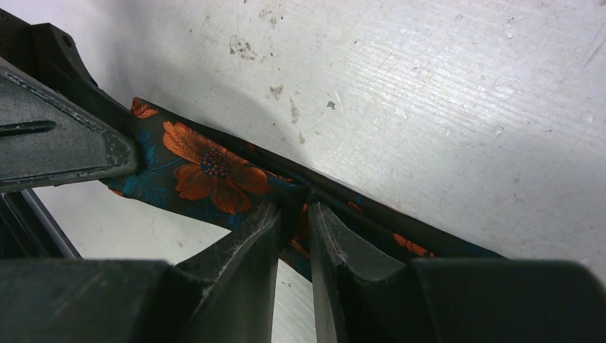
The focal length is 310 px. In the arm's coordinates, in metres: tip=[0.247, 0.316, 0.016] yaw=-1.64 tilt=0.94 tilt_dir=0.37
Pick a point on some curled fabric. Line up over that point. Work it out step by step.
Curled fabric: at (207, 176)
Going straight down, the gripper lands at: (294, 209)
Offset right in the image ≈ -0.033 m
Offset up in the image ≈ 0.015 m
Image right, in the arm's axes = (cos(yaw), sin(yaw)) = (cos(-1.64), sin(-1.64)) = (-0.069, -0.998)
Image up, in the arm's axes = (-sin(yaw), cos(yaw)) = (0.998, -0.069)
Move = offset right · image right + offset up · image up = -0.033 · (-0.069, -0.998) + 0.015 · (0.998, -0.069) = (0.017, 0.032) m
Goal = tip + move = (0.247, 0.316) + (0.017, 0.032) = (0.264, 0.348) m
Distance to move = √(0.017² + 0.032²) = 0.036 m
Lined up before moving (within 0.02 m)? 0.036 ≥ 0.02, so no
